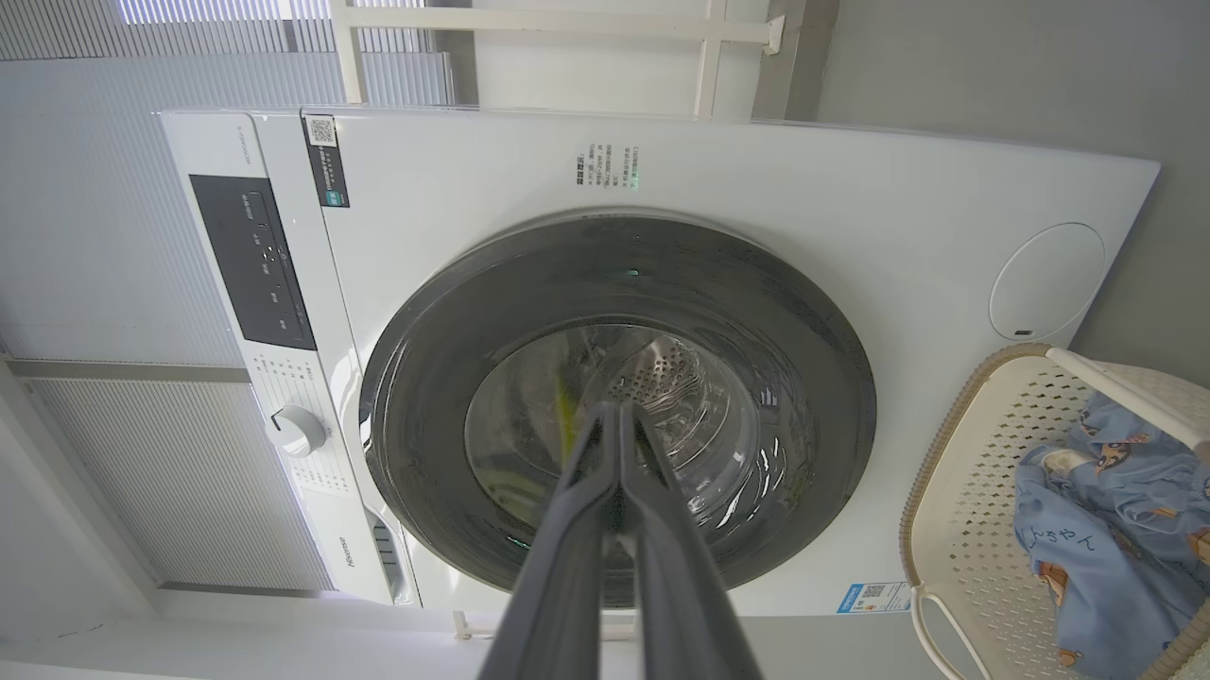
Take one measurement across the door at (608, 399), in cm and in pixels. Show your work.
True span ≈ 41.9 cm
Edge pixels: (361, 403), (874, 396)
Span in the image = sqrt((874 - 361)^2 + (403 - 396)^2) = 513 px
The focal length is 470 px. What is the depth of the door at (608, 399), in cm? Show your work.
Distance = focal length * true span / span in the image = 470 * 41.9 / 513 = 38.4 cm
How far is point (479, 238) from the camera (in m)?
0.360
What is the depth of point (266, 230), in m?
0.353
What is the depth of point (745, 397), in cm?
42.9
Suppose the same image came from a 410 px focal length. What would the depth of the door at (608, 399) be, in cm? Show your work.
Distance = focal length * true span / span in the image = 410 * 41.9 / 513 = 33.5 cm
